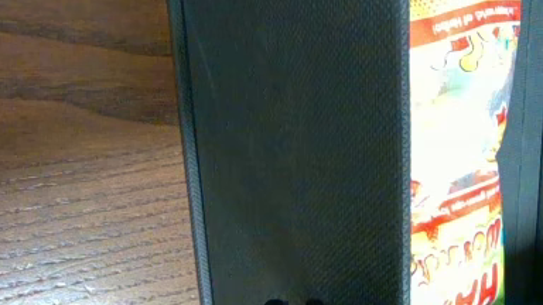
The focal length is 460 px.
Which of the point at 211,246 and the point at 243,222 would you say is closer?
the point at 243,222

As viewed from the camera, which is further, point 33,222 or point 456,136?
point 456,136

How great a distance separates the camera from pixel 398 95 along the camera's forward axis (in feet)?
0.218

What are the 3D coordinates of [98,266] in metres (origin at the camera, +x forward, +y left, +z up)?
(0.127, 0.047, -0.031)

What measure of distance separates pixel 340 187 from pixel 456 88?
0.314 ft

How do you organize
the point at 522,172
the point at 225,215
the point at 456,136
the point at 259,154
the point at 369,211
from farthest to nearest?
the point at 522,172 > the point at 456,136 > the point at 225,215 > the point at 259,154 > the point at 369,211

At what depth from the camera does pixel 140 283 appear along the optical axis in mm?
134

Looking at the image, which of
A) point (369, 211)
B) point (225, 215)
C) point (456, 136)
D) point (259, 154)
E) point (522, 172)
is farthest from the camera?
point (522, 172)

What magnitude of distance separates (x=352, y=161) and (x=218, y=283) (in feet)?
0.256

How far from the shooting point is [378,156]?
0.072m

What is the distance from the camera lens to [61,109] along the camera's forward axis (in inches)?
4.60

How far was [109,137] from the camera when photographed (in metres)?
0.124

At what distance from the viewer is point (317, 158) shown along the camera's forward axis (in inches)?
3.35

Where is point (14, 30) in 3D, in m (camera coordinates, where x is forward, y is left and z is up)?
(0.109, 0.060, 0.028)

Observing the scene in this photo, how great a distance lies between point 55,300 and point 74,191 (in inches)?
1.16

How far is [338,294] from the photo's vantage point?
0.085 meters

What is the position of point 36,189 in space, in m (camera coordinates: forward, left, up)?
(0.116, 0.058, -0.009)

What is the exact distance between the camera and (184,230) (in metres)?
0.139

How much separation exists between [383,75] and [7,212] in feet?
0.317

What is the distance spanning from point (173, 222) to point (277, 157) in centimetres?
5.4

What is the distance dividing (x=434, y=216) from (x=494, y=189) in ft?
0.110

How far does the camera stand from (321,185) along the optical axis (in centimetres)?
8.5

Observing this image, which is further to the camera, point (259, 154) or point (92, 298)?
point (92, 298)
